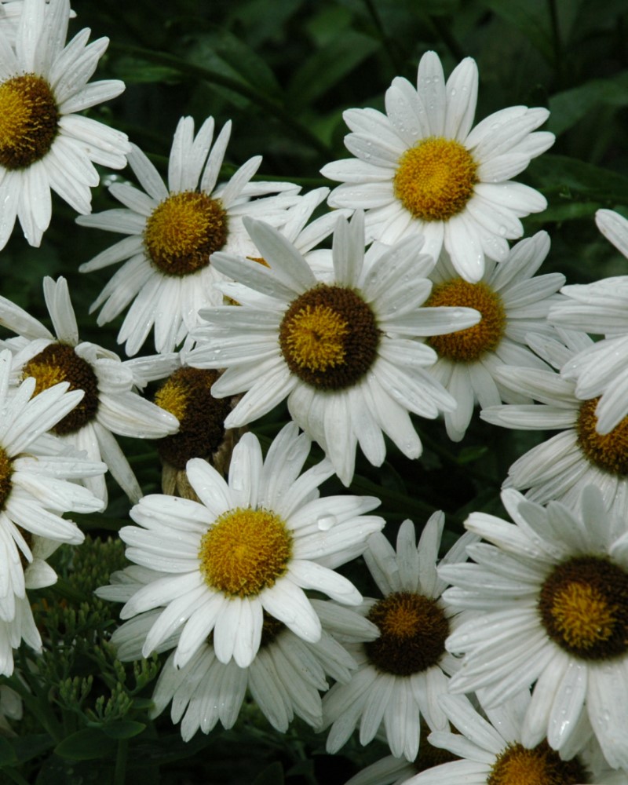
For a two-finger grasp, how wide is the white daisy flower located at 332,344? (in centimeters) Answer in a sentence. The real width of the white daisy flower located at 332,344 is roughly 6.4 cm.
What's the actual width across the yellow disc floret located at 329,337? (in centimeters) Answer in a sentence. In reality, the yellow disc floret located at 329,337 is 2.5 cm wide.
